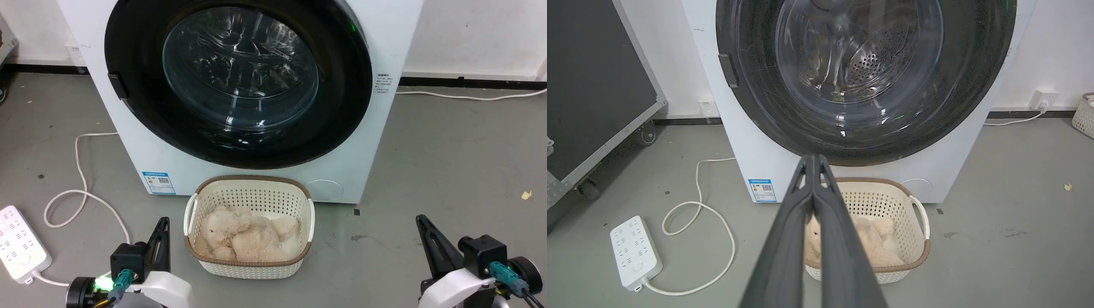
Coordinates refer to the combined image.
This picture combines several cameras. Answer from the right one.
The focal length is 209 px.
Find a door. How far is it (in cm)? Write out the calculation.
Position in the image: (974, 85)
Endpoints: (727, 83), (993, 83)
Apparent size = 993 - 727 = 266 px
True size ~ 47.4 cm
Distance = focal length * true size / apparent size = 209 * 47.4 / 266 = 37.2 cm
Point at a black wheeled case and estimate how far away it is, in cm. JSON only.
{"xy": [589, 85], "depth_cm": 72.3}
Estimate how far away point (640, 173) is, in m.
0.90
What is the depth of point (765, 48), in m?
0.39
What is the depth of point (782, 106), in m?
0.43
